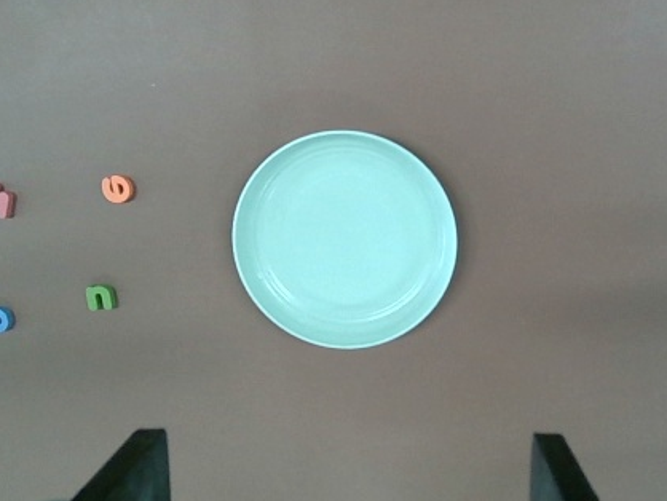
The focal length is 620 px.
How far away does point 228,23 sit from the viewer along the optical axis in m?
0.535

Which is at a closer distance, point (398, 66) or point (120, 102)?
point (398, 66)

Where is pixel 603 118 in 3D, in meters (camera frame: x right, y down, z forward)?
(0.233, -0.114, 0.508)

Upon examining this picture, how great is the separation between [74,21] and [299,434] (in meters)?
0.435

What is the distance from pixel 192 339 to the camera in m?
0.616

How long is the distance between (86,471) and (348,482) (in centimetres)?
27.1

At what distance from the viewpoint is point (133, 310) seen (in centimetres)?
61.8

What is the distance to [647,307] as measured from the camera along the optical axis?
21.34 inches

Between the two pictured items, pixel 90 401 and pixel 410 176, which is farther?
pixel 90 401

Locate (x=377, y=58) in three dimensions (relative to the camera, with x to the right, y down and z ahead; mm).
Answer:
(38, -166, 524)

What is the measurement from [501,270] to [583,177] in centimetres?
11.0

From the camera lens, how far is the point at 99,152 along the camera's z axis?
58.2 cm

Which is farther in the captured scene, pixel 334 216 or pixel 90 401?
pixel 90 401

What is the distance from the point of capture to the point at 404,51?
0.519 meters

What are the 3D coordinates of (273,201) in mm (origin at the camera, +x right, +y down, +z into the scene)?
(-52, -44, 560)

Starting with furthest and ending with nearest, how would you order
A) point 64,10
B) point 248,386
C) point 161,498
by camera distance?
1. point 248,386
2. point 64,10
3. point 161,498

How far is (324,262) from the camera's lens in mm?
571

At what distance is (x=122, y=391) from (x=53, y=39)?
33.9 centimetres

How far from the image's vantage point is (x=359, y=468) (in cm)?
62.5

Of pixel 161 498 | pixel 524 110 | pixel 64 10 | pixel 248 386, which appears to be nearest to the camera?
pixel 161 498

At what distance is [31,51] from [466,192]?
0.407 metres

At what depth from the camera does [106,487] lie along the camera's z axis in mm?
129

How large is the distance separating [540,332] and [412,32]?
295 millimetres
